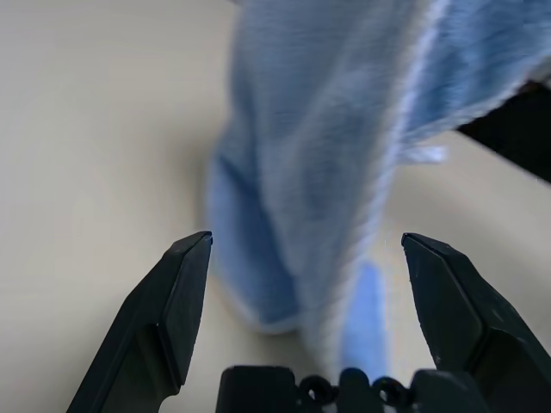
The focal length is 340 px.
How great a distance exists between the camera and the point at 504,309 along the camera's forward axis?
78 mm

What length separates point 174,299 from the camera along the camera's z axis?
0.266 feet

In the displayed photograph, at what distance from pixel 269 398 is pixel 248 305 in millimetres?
162

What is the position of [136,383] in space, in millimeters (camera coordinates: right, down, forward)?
(-29, 36, 70)

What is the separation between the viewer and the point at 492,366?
76mm

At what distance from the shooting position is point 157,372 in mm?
79

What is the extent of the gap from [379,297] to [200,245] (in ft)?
0.658

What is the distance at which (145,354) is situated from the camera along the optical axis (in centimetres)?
7.4

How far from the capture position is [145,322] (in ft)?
0.240

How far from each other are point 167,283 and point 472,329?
0.239ft

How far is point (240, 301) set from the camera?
0.218 metres

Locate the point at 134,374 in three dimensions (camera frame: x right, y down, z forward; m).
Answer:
(-0.029, 0.034, 0.070)

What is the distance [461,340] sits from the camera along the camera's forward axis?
81mm

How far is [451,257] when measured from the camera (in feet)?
0.311

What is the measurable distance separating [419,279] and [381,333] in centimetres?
15.6

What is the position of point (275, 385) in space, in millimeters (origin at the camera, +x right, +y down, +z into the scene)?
(0, 32, 61)
